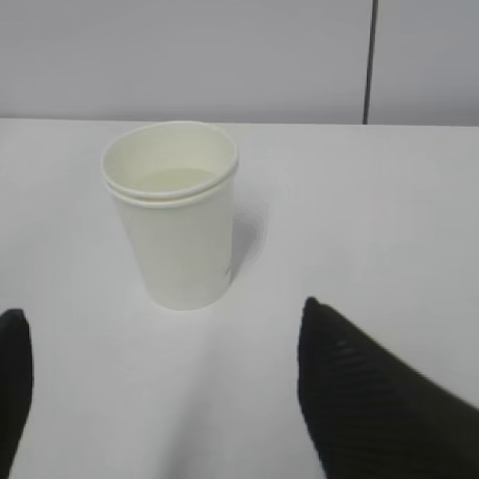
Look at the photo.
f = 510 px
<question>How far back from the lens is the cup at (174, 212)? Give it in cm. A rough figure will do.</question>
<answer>24 cm or so.</answer>
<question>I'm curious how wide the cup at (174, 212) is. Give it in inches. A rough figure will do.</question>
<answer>Best guess: 2 in.</answer>
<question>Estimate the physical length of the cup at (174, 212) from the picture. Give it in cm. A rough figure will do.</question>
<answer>I'd put the cup at (174, 212) at 11 cm.</answer>
